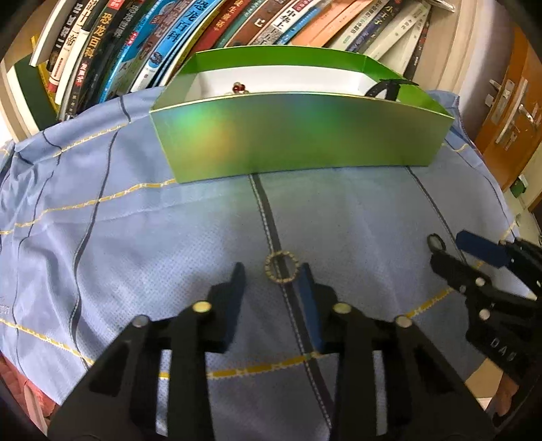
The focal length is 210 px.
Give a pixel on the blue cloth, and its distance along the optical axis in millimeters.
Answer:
[135, 237], 139 millimeters

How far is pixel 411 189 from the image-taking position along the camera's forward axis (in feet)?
0.57

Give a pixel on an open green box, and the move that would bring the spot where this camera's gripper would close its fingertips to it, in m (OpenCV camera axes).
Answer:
(298,135), offset (0.021, -0.094, 0.015)

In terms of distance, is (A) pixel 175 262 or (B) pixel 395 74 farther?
(B) pixel 395 74

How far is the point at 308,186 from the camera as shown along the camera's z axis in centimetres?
16.8

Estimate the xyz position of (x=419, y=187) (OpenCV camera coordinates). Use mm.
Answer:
(156, -30, 176)

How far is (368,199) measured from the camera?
16.4cm

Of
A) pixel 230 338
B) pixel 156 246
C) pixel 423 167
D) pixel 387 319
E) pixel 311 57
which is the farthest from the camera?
pixel 311 57

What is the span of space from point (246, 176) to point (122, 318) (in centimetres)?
14.9

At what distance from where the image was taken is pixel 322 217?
153mm

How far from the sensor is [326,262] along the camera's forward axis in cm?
13.4

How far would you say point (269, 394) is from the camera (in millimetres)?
87

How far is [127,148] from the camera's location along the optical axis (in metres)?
0.20

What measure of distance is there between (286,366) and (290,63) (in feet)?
1.17

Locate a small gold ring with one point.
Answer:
(280, 266)

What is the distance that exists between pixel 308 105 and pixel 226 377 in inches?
7.03

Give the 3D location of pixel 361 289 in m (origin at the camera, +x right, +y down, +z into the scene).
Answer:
(0.060, 0.049, 0.123)

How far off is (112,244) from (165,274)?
61 millimetres

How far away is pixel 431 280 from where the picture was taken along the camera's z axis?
12.4 centimetres

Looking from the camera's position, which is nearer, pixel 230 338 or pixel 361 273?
pixel 230 338
